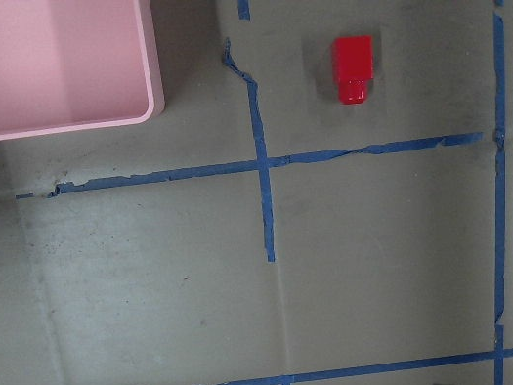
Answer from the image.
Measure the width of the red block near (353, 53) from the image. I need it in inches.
1.3

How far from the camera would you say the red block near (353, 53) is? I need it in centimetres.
40.3

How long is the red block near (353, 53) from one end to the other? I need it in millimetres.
57

